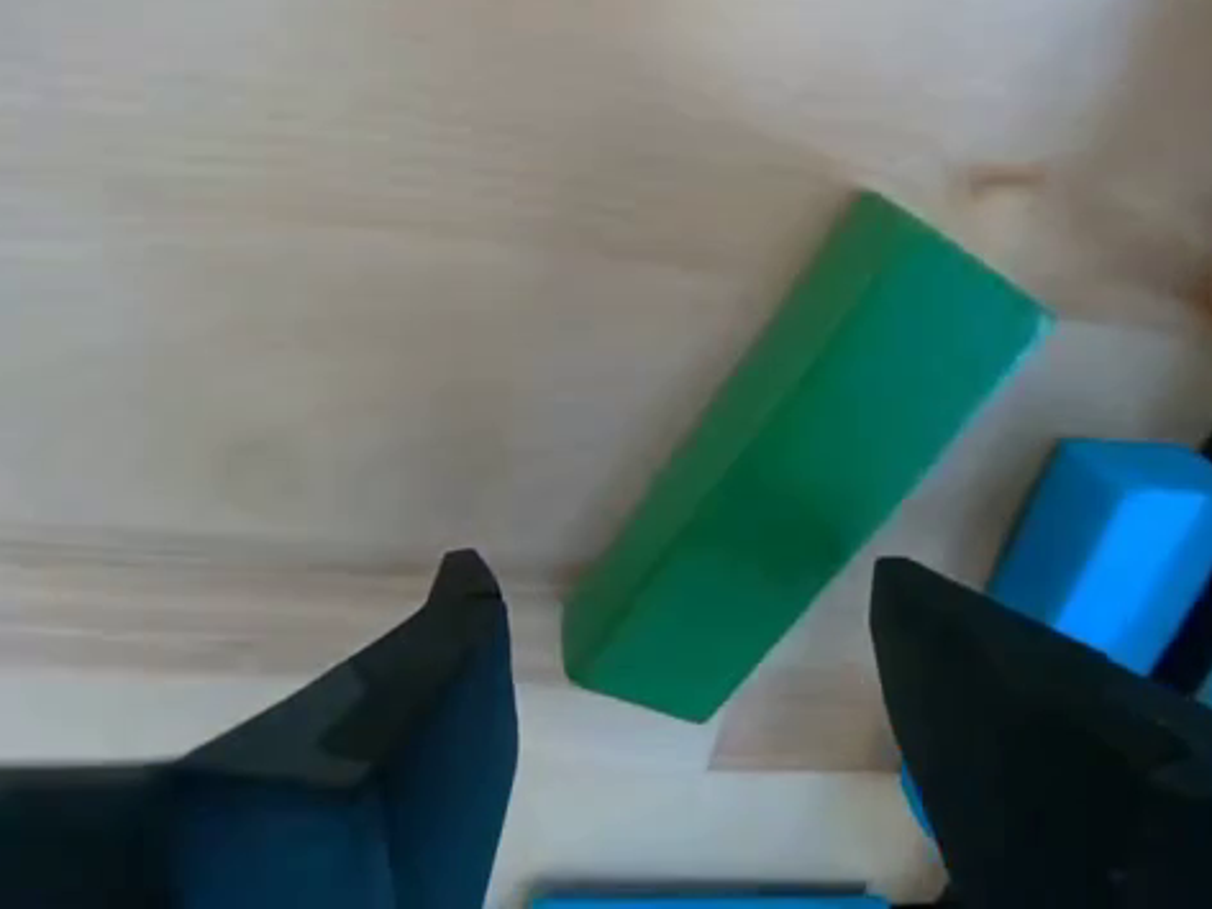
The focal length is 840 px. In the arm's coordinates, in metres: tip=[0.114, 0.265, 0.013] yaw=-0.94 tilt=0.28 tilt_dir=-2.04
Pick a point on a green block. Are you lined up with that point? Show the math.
Green block: at (895, 341)
Going straight down, the gripper lands at: (709, 575)
Error right in the image ≈ 0.022 m
Error up in the image ≈ 0.031 m
Image right, in the arm's axes = (cos(yaw), sin(yaw)) = (cos(-0.94), sin(-0.94)) = (0.590, -0.808)
Image up, in the arm's axes = (-sin(yaw), cos(yaw)) = (0.808, 0.590)
Move = error right * image right + error up * image up = 0.022 * (0.590, -0.808) + 0.031 * (0.808, 0.590) = (0.038, 0.001) m
New position = tip + move = (0.114, 0.265) + (0.038, 0.001) = (0.152, 0.266) m
Distance to move = sqrt(0.038^2 + 0.001^2) = 0.038 m
Lined up (within 0.02 m)? 0.038 >= 0.02, so no
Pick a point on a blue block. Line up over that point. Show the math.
Blue block: at (1133, 515)
Going straight down, the gripper lands at: (709, 575)
Error right in the image ≈ 0.059 m
Error up in the image ≈ 0.005 m
Image right, in the arm's axes = (cos(yaw), sin(yaw)) = (cos(-0.94), sin(-0.94)) = (0.590, -0.808)
Image up, in the arm's axes = (-sin(yaw), cos(yaw)) = (0.808, 0.590)
Move = error right * image right + error up * image up = 0.059 * (0.590, -0.808) + 0.005 * (0.808, 0.590) = (0.039, -0.045) m
New position = tip + move = (0.114, 0.265) + (0.039, -0.045) = (0.153, 0.220) m
Distance to move = sqrt(0.039^2 + (-0.045)^2) = 0.060 m
Lined up before moving (within 0.02 m)? 0.060 >= 0.02, so no
